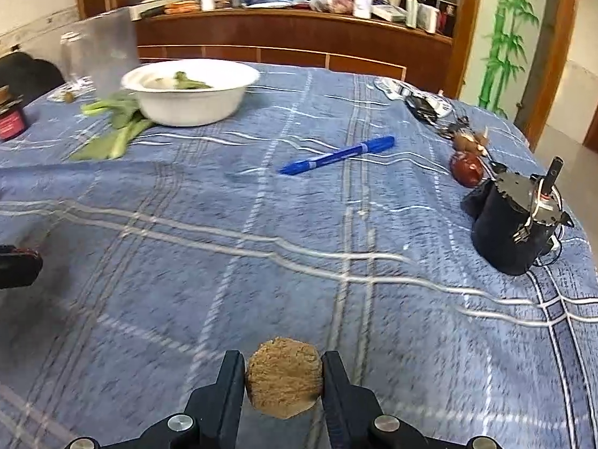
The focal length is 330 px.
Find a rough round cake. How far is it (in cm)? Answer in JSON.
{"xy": [283, 376], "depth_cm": 10.9}
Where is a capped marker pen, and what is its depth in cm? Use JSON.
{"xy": [339, 153], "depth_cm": 28.4}
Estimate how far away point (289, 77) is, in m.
0.431
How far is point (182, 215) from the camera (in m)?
0.231
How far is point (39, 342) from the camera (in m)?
0.160
